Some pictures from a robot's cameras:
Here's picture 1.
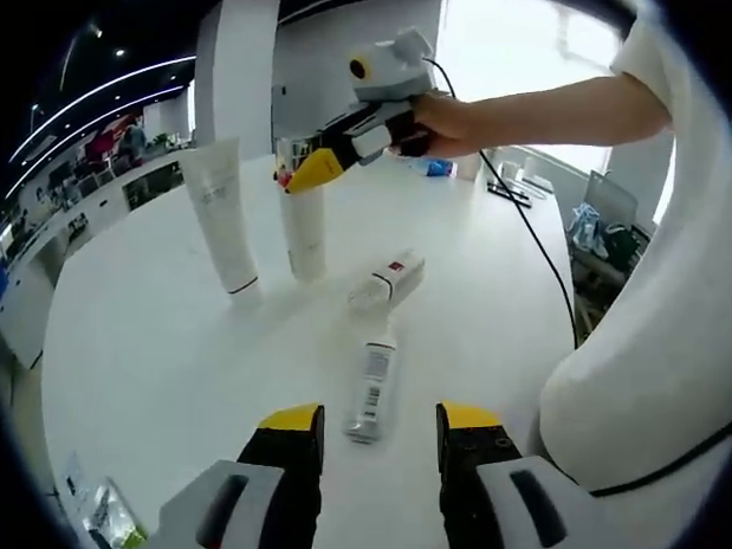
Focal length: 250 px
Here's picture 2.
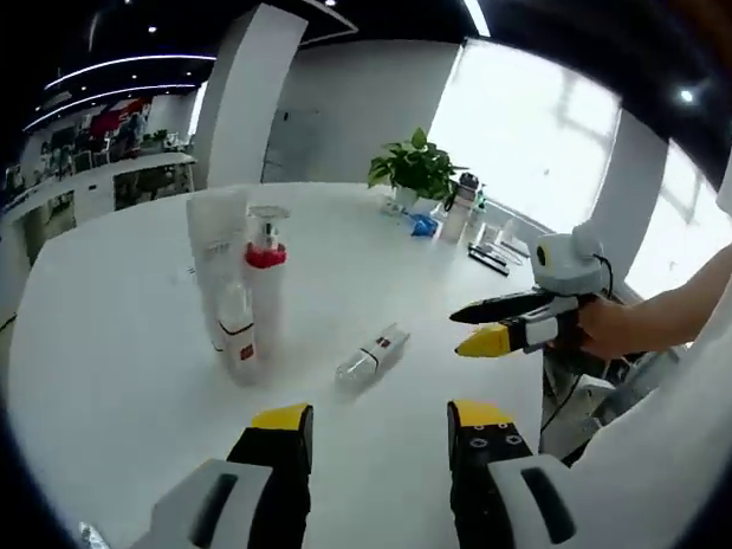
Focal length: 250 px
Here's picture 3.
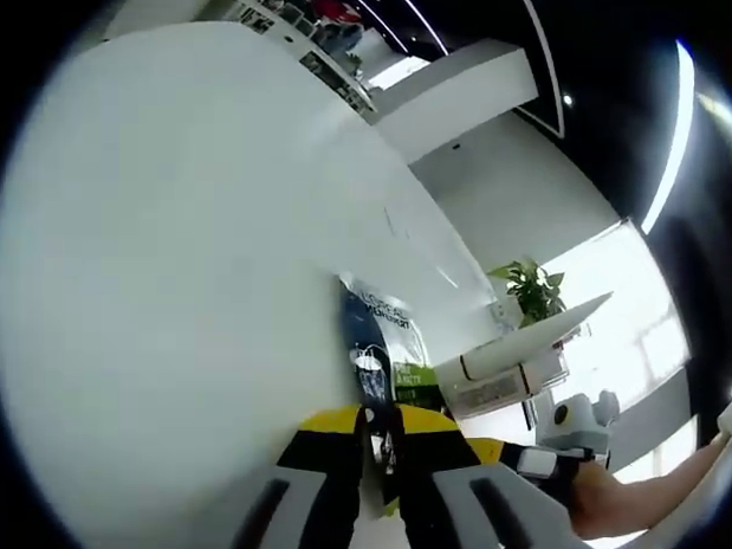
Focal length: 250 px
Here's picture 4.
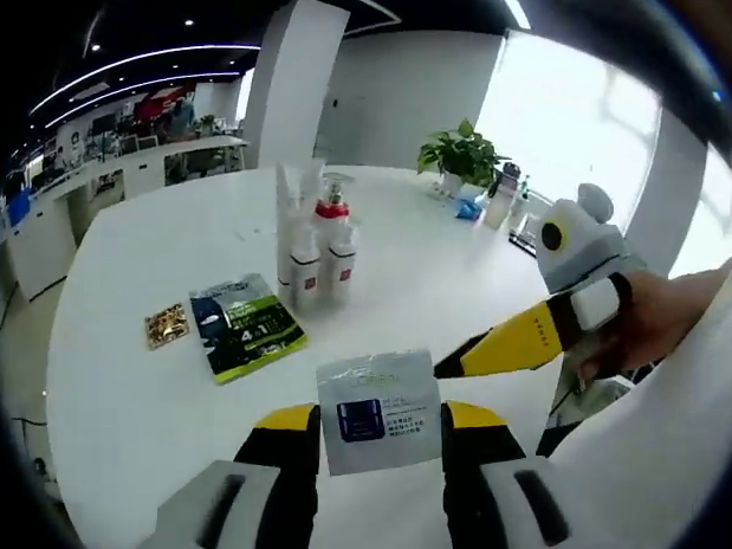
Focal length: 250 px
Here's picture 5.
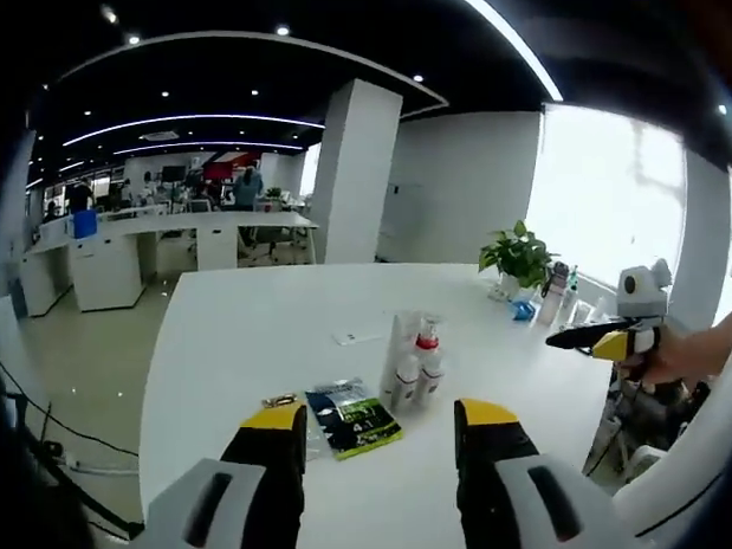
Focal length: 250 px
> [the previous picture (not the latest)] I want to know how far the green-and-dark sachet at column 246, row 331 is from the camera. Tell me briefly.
Depth: 26.4 centimeters.
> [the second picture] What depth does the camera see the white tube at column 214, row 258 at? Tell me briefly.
It's about 17.8 centimeters away.
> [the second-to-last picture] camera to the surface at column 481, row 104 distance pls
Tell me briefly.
I'd say 180.0 centimeters.
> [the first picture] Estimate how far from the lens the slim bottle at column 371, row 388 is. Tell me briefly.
17.8 centimeters from the camera.
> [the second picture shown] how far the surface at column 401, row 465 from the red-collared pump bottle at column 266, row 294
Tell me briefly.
About 21.3 centimeters apart.
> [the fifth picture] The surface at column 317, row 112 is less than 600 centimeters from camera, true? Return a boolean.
True
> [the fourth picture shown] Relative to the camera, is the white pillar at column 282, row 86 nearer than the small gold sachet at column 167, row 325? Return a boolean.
False
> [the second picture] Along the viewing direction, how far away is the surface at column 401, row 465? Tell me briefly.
About 18.5 centimeters.
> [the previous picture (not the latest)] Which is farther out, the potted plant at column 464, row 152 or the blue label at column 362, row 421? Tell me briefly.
The potted plant is the farther one.
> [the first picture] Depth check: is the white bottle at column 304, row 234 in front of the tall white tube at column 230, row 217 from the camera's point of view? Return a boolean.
False
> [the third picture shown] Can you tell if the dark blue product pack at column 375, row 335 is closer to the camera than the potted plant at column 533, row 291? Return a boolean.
True
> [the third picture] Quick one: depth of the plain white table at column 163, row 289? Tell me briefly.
That's 7.0 centimeters.
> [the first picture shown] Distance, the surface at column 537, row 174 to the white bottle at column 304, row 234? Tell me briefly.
Best guess: 226.5 centimeters.
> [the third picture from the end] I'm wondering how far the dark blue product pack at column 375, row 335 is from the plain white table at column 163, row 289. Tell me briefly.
approx 12.8 centimeters
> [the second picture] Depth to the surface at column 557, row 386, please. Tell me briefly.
Its depth is about 117.2 centimeters.
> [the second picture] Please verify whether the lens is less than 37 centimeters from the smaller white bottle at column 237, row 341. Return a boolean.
True
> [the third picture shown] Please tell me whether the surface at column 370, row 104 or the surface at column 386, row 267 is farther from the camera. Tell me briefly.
The surface at column 370, row 104 sits farther back.
